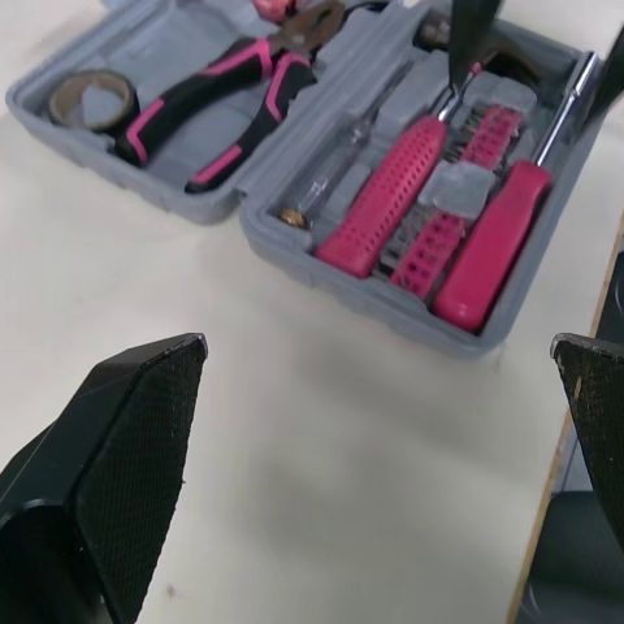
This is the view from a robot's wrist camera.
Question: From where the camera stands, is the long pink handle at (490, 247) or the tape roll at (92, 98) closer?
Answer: Looks like the long pink handle.

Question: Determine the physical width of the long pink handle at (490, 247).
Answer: That'd be about 2.1 cm.

